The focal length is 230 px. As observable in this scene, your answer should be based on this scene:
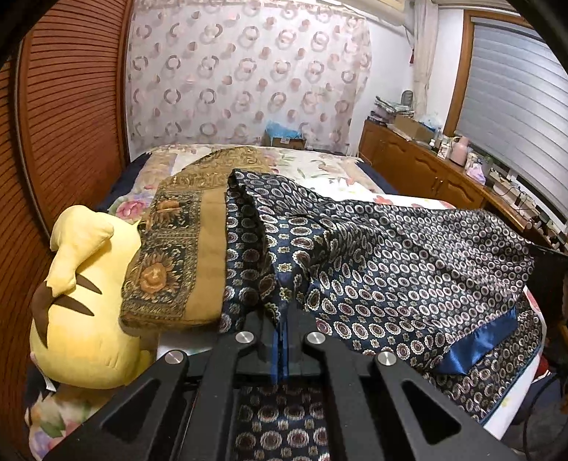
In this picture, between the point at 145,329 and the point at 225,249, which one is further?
the point at 225,249

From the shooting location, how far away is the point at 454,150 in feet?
4.264

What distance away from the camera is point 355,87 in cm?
174.7

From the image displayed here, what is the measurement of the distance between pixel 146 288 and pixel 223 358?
13.5 centimetres

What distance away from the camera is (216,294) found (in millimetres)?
166

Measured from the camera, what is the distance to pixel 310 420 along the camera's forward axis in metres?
0.120

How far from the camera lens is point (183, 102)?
155.8 centimetres

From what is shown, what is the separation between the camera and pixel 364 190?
86.0 centimetres

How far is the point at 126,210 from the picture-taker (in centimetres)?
57.8

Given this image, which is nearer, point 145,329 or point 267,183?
point 145,329

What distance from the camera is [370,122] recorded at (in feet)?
6.465

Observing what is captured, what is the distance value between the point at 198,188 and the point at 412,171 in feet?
5.591

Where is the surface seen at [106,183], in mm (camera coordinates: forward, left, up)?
(759, 778, 214)

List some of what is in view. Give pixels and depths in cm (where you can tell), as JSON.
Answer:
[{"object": "plain blue satin band", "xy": [477, 343]}, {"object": "garment", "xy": [397, 270]}, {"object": "yellow plush toy", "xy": [85, 302]}, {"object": "curtain", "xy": [250, 72], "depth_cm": 154.4}, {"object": "mustard-and-dark patterned cloth", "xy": [175, 254], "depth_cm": 19.2}]

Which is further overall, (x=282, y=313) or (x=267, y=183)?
(x=267, y=183)

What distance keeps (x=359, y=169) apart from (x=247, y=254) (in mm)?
1309

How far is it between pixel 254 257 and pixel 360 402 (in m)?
0.140

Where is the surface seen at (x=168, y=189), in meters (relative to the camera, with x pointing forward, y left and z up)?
(0.270, 0.153, 0.055)
